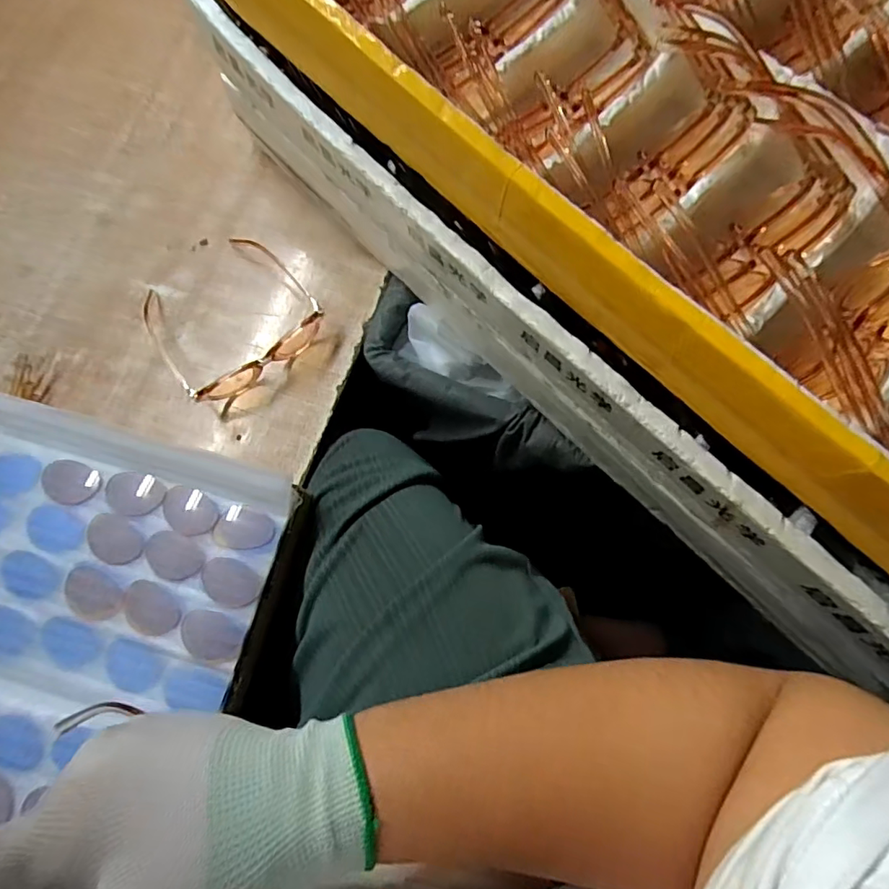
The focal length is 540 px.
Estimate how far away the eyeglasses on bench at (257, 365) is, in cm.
53.8
